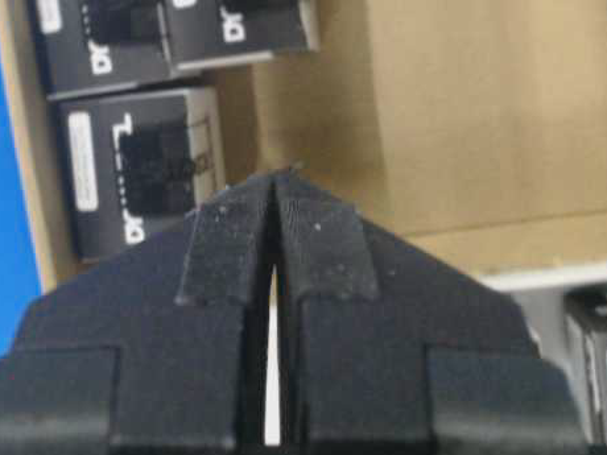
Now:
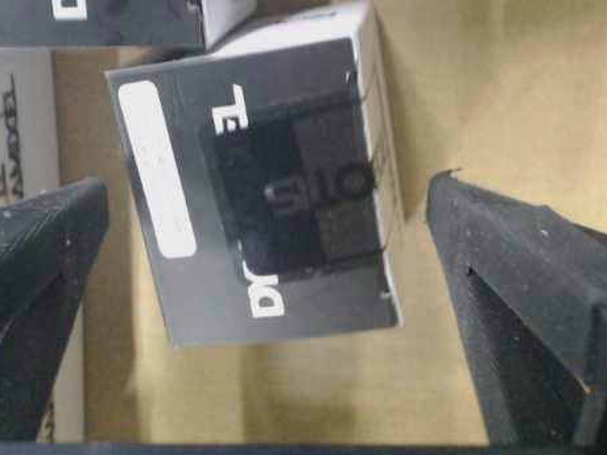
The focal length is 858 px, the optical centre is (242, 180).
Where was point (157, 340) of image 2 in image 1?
[270, 134]
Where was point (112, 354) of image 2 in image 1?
[240, 151]
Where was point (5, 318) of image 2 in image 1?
on the gripper
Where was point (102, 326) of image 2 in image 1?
[231, 131]
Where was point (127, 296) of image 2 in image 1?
[246, 105]
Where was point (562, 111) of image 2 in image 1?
out of view
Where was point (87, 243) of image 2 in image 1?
on the gripper
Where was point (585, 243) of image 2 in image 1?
on the gripper
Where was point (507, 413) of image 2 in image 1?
on the gripper
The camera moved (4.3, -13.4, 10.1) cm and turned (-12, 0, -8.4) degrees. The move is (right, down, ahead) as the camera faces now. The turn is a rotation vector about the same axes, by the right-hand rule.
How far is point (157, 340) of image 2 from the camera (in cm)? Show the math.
Match in image 1: (270, 134)
Lens distortion: small
Without the rotation = (270, 134) rotated by (12, 0, 8.4) degrees = (291, -46)
Shift in y = -46 − 340 = -386 px
Pixels from centre = -46 − 180 = -226 px
Depth = (focal length × move down − pixels from centre × move ahead) / shift = (858 × (-13.4) − (-226) × 10.1) / (-386) = (-11497.2 − (-2282.6)) / (-386) = -9214.6 / (-386) = 23.9 cm
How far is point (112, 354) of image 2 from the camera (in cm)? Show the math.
Match in image 1: (240, 151)
Lens distortion: small
Without the rotation = (240, 151) rotated by (12, 0, 8.4) degrees = (258, -32)
Shift in y = -32 − 354 = -386 px
Pixels from centre = -32 − 180 = -212 px
Depth = (focal length × move down − pixels from centre × move ahead) / shift = (858 × (-13.4) − (-212) × 10.1) / (-386) = (-11497.2 − (-2141.2)) / (-386) = -9356 / (-386) = 24.2 cm
